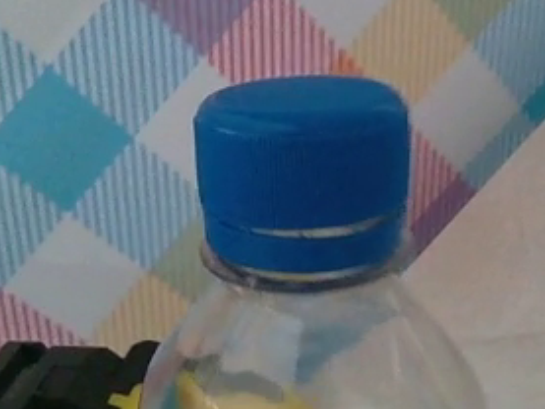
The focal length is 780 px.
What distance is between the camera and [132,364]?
18.3cm

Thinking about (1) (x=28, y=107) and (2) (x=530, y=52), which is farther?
(2) (x=530, y=52)

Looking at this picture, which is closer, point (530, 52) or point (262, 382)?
point (262, 382)

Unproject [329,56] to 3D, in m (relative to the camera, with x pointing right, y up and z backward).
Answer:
(0.050, 0.128, -0.681)

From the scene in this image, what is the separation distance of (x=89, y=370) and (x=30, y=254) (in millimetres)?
511

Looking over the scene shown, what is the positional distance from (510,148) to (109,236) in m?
0.397

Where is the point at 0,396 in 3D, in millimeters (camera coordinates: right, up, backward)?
(-64, -46, -182)

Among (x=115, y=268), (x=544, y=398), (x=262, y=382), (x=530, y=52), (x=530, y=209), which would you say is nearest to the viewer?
(x=262, y=382)

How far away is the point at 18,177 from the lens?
2.109ft

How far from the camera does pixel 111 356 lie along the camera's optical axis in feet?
0.605

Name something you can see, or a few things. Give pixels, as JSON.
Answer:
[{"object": "blue cap", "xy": [303, 172]}]

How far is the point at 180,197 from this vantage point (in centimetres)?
68.4

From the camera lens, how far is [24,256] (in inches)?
26.12

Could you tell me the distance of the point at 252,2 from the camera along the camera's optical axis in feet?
2.130

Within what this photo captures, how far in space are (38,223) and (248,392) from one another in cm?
58.5

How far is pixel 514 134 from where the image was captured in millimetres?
760

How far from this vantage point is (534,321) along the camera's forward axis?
54.6 cm

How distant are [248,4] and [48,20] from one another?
0.159 metres
